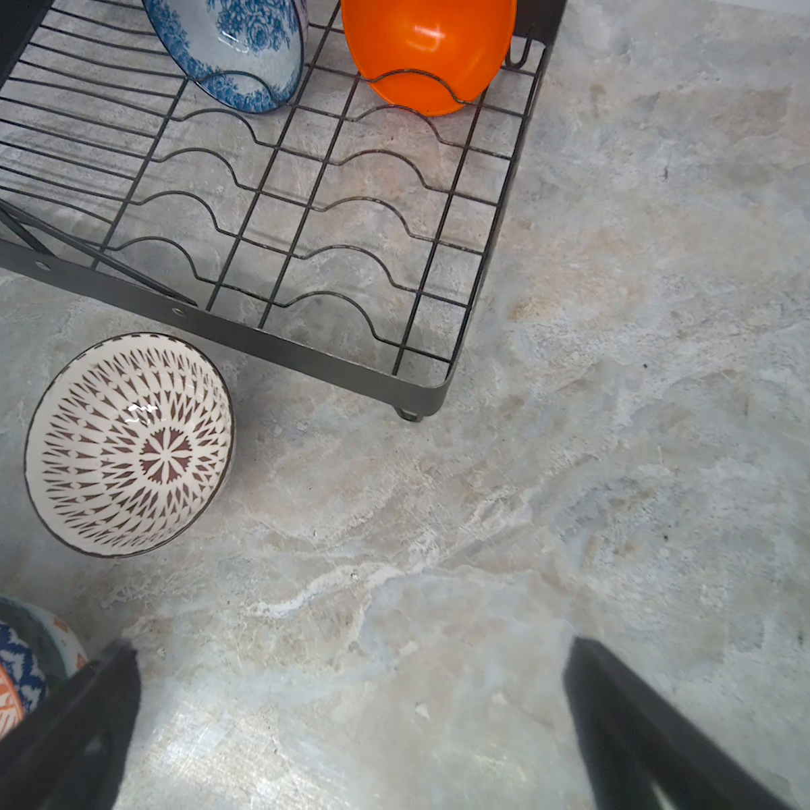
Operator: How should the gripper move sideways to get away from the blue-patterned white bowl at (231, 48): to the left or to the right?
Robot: right
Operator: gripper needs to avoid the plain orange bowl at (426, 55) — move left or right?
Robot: left
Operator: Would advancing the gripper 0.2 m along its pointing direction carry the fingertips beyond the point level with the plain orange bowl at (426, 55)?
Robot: No.
